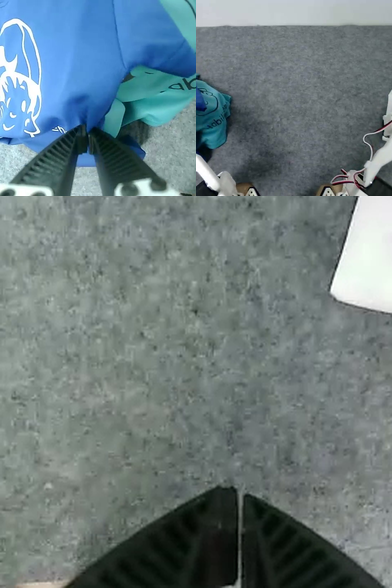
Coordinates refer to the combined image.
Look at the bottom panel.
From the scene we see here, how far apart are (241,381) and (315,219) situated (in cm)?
6.1

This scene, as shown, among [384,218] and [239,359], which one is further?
[239,359]

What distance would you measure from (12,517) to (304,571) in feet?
0.569

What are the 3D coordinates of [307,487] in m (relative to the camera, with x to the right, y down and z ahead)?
(0.042, 0.036, 0.238)

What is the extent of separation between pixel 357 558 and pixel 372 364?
0.080 m

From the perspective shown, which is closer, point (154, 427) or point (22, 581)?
point (154, 427)

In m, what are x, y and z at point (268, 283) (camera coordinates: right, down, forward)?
(0.024, -0.036, 0.213)

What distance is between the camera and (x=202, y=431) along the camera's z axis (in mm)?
235

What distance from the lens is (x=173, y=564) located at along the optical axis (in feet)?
0.361

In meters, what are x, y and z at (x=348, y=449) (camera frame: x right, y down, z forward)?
(0.056, 0.021, 0.231)

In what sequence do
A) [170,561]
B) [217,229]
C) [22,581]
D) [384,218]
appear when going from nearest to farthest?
[170,561], [384,218], [217,229], [22,581]

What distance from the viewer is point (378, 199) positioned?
0.183 metres

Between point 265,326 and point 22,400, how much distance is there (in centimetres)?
9.0

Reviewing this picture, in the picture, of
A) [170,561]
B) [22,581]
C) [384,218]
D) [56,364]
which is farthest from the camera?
[22,581]

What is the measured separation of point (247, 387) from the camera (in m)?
0.227

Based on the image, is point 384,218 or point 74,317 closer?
point 384,218

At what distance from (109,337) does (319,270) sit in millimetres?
75

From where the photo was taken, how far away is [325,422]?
22.8cm

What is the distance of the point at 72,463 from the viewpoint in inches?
9.63

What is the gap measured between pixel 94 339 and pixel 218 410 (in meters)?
0.049

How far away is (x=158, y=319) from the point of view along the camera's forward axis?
0.221 m

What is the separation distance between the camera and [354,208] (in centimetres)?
20.0

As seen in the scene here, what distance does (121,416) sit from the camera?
236 mm
